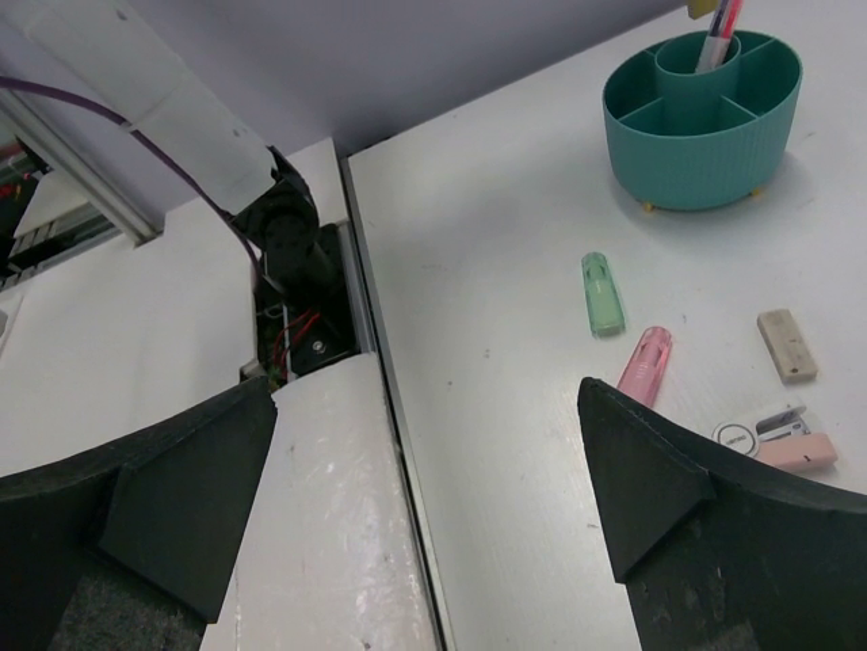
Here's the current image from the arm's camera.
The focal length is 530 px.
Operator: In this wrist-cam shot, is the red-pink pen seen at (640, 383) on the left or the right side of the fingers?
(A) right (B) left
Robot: A
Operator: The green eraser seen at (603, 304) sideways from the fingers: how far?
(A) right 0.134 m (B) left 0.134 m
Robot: A
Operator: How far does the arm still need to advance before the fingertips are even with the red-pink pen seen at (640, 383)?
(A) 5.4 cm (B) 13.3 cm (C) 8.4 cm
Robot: B
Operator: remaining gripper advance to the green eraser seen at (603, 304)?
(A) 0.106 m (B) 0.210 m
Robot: B
